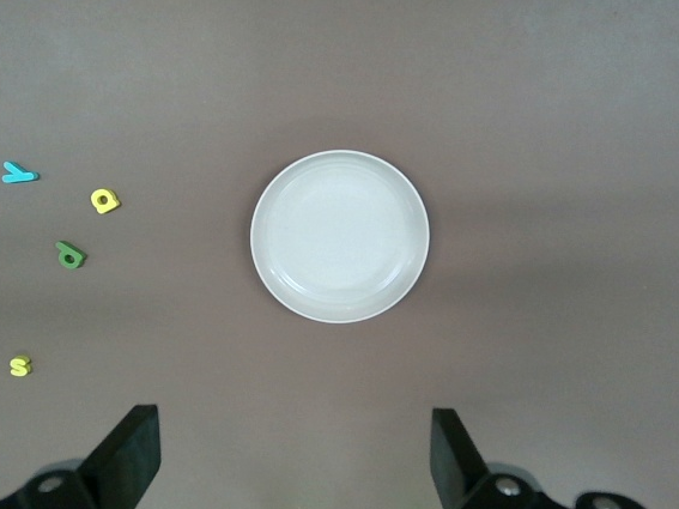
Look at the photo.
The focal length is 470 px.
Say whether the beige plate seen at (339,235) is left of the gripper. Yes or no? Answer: No.
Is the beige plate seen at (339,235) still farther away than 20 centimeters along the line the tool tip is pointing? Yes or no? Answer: Yes.
